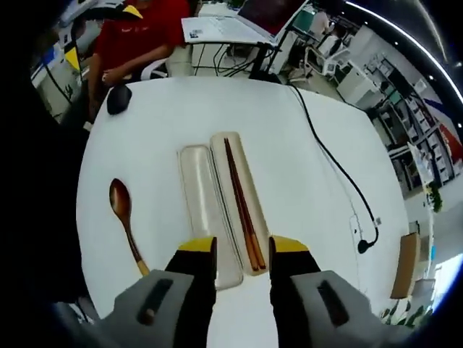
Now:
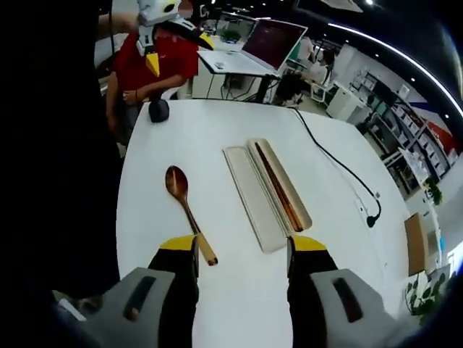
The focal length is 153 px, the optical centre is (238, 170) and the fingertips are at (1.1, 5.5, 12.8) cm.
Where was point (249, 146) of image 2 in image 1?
[213, 145]
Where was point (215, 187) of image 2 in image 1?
[161, 206]
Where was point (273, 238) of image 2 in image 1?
[224, 274]
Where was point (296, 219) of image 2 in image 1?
[259, 253]
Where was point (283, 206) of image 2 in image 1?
[244, 236]
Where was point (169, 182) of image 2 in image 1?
[112, 198]
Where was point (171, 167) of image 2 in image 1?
[114, 181]
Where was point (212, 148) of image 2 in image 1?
[167, 149]
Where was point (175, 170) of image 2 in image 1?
[117, 185]
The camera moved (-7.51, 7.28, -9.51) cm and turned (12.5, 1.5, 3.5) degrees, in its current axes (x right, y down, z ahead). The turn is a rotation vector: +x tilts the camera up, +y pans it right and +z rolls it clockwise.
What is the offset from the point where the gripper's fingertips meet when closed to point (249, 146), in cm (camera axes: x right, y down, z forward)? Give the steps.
Same point in image 1: (213, 145)
Lens distortion: small
Without the rotation = (213, 145) rotated by (-12.5, -1.5, -3.5) degrees = (209, 180)
Parallax in x = 209 - 249 = -40 px
Pixels from centre = 209 - 238 = -29 px
Depth = (focal length * move right - pixels from centre * move ahead) / parallax = (153 * (-7.51) - (-29) * (-9.51)) / (-40) = (-1149.03 - 275.79) / (-40) = -1424.82 / (-40) = 35.6 cm
Right of the camera = (x - centre x) * depth / focal length = (249 - 238) * 35.6 / 153 = 2.6 cm
Down from the camera = (y - centre y) * depth / focal length = (146 - 170) * 35.6 / 153 = -5.6 cm
Offset = (right, down, depth) - fingertips = (2.6, -5.6, 35.6) - (1.1, 5.5, 12.8) = (1.5, -11.1, 22.8) cm
Between the fingers? no
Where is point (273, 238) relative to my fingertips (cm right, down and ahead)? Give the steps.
Same point in image 1: (224, 274)
Lens distortion: too large to triangulate
Estimated depth: about 24.3 cm
Right of the camera: about 6.0 cm
Down from the camera: about 11.8 cm
Offset = (right, down, depth) - fingertips = (6.0, 11.8, 24.3) - (1.1, 5.5, 12.8) = (4.9, 6.3, 11.5) cm
Between the fingers? no
